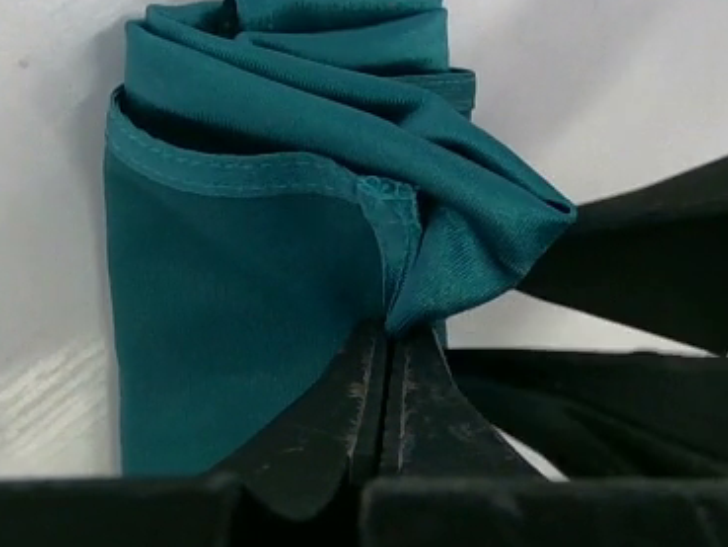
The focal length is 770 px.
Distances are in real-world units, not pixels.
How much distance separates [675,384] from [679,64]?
166 mm

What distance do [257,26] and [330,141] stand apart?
4.2 centimetres

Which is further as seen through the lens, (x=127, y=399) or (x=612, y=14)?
(x=612, y=14)

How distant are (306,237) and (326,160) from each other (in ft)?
0.06

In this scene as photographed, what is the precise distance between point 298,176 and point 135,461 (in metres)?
0.08

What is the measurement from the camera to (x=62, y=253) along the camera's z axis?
0.17 meters

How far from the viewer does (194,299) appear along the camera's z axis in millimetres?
163

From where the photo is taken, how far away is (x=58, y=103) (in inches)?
6.16

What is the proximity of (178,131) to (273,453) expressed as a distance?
0.08 meters

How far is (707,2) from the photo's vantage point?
0.24 m

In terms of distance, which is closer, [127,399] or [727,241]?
[727,241]

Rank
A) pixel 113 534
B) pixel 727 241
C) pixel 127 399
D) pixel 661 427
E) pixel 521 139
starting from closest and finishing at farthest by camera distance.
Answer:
pixel 113 534 < pixel 661 427 < pixel 727 241 < pixel 127 399 < pixel 521 139

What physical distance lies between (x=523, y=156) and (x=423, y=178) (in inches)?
3.84

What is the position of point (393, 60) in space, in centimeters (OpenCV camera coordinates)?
(0.7, -4.8, 17.1)

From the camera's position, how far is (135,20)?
15.3 centimetres

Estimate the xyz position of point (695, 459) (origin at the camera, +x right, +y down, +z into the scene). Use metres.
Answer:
(0.045, 0.025, 0.102)

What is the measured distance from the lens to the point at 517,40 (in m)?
0.21

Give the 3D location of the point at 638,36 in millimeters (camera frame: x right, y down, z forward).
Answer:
(84, -73, 228)

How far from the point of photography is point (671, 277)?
0.14 metres

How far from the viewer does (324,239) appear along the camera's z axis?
0.14 metres

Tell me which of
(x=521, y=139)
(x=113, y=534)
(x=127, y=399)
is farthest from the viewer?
(x=521, y=139)

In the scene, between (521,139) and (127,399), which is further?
(521,139)

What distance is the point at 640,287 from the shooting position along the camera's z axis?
0.15m
